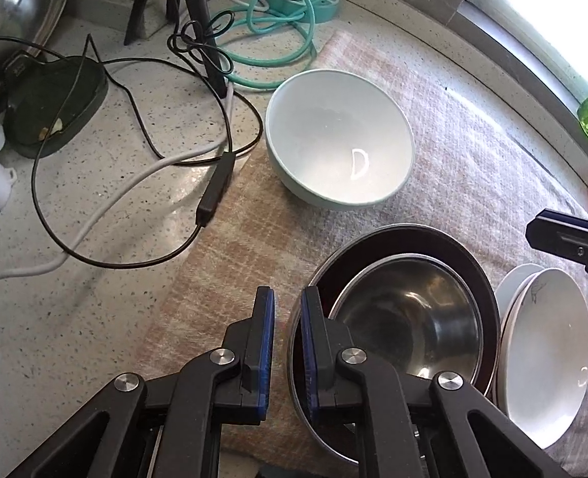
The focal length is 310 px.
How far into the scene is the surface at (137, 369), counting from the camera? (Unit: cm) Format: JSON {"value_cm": 17.6}
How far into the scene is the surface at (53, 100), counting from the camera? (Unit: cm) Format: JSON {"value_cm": 22.9}
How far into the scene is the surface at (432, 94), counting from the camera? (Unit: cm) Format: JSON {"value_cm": 33.1}
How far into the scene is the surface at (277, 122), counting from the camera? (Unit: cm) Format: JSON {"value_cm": 20.2}
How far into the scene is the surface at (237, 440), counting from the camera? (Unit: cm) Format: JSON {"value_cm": 18.5}
